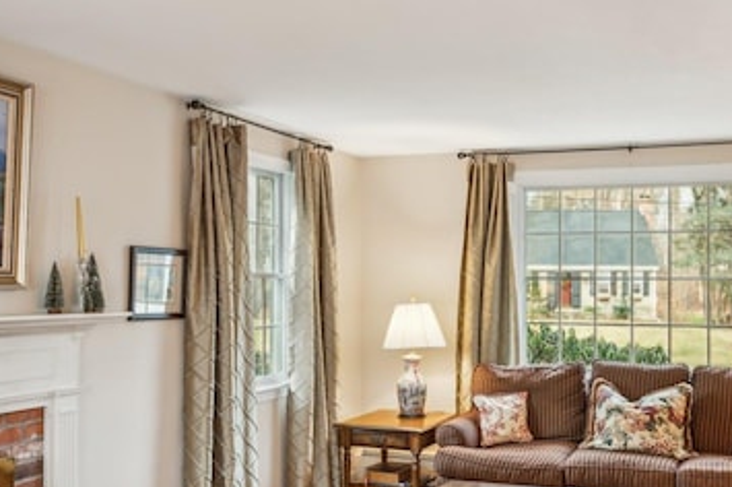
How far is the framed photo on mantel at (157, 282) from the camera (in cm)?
442.2
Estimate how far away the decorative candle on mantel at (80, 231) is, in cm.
392.0
